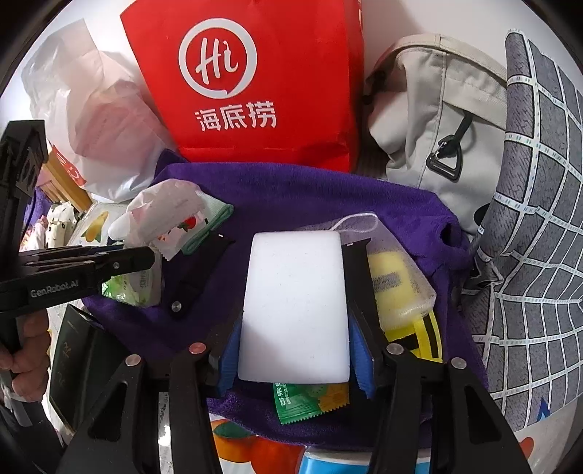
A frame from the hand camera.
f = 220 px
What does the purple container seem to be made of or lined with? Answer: Fabric, possibly felt
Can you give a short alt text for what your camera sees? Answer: A purple fabric-lined container holds a rounded white object and several packets, with bags around it and a hand and black device at the left.
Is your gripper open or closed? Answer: Your gripper looks open, with its black fingers spread apart on either side of the rounded white object.
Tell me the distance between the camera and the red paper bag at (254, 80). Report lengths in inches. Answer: Around 5.9 inches
